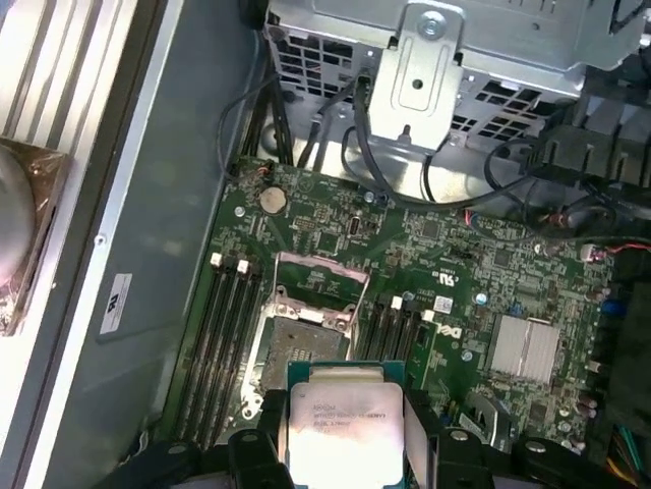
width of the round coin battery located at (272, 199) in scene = 2.2 cm
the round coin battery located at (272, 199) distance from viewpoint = 30.8 cm
